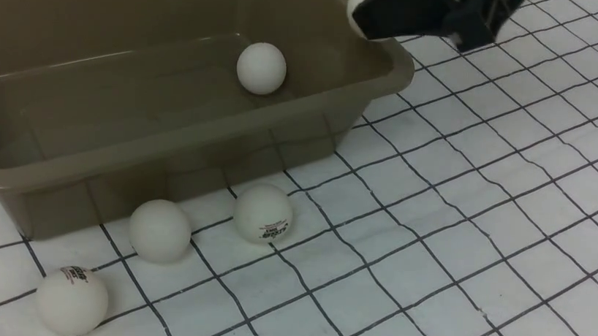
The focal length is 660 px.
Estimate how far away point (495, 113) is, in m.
0.588
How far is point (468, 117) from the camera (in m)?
0.578
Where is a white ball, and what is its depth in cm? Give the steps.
Pixel: (72, 297)
Endpoints: (40, 317), (104, 285)
Size in pixels = sqrt((104 - 40)^2 + (317 - 285)^2) = 72 px
Real size ≈ 3.9 cm
Depth = focal length * real size / size in pixels = 660 * 3.9 / 72 = 35.8 cm
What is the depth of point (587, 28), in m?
0.722
